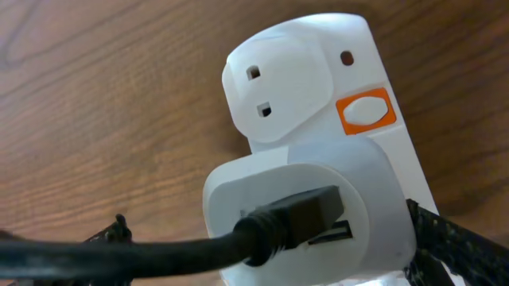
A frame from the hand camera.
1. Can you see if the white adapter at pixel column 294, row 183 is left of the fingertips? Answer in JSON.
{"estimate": false}
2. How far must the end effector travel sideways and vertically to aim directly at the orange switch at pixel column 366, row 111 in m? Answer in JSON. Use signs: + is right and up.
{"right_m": 0.046, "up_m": 0.039}
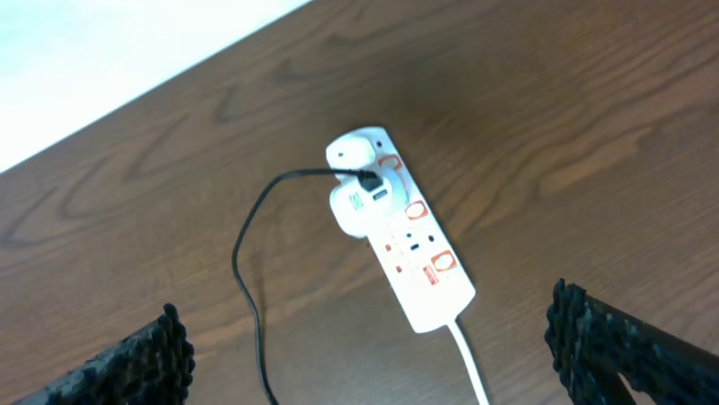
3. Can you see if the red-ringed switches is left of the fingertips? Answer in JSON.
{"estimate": false}
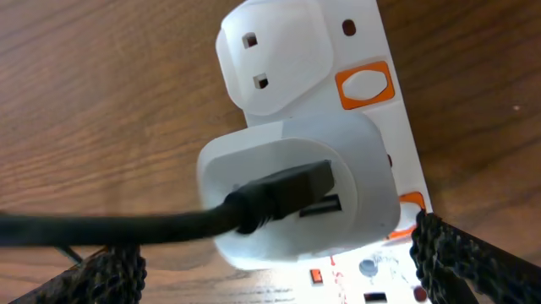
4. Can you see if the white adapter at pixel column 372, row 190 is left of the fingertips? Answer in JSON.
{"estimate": false}
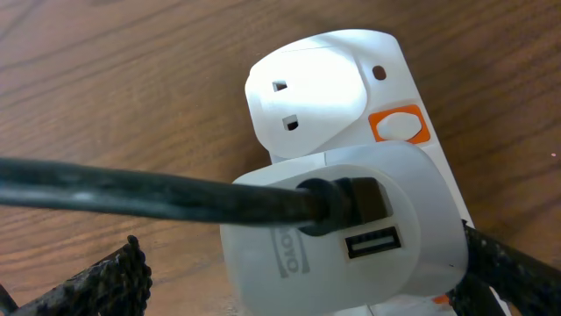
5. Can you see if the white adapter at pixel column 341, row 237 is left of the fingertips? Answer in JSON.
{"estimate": false}
